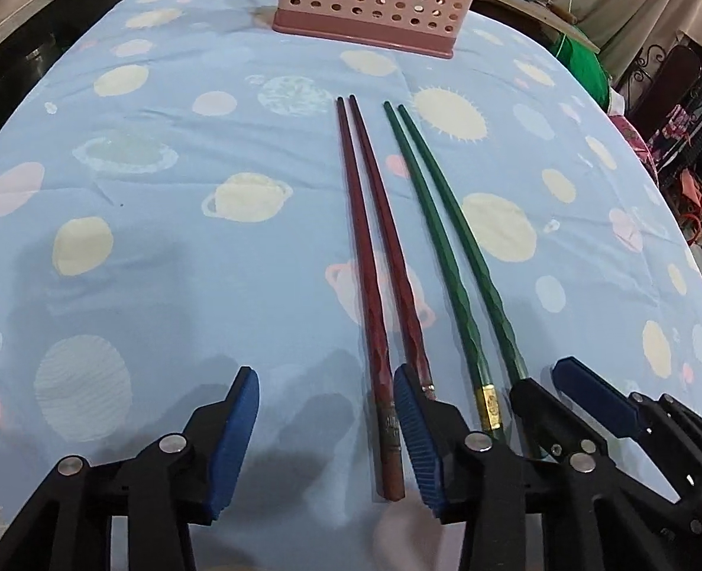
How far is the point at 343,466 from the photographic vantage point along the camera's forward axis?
0.421 feet

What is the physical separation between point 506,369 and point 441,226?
0.082m

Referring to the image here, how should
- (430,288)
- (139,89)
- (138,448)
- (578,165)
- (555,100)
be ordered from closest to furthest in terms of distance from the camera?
1. (138,448)
2. (430,288)
3. (139,89)
4. (578,165)
5. (555,100)

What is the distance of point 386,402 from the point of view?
0.142m

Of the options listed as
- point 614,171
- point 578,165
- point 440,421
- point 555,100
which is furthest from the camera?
point 555,100

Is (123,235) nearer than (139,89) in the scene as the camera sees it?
Yes

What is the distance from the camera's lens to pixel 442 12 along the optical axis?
0.269 meters

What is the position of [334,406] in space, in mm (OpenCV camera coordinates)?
(-6, 48, 139)

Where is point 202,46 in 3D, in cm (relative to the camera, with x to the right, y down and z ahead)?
(-12.3, -20.4, 24.1)

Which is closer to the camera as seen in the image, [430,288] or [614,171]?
[430,288]

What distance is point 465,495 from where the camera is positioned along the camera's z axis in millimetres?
67

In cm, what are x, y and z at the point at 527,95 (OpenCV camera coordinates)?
(19.2, -20.0, 31.7)

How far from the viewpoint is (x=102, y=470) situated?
0.066 m

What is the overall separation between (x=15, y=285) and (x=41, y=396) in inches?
2.40

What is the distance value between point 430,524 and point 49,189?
25.7 cm

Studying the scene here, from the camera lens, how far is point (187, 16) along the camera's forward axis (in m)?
0.271

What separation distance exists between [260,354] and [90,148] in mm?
168

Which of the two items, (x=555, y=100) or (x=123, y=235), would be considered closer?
(x=123, y=235)

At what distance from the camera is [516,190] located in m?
0.230

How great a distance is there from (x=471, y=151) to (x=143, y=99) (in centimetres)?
23.4

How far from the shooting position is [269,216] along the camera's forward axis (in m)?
0.174

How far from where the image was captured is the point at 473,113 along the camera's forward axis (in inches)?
10.45

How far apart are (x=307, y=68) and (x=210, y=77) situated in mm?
76
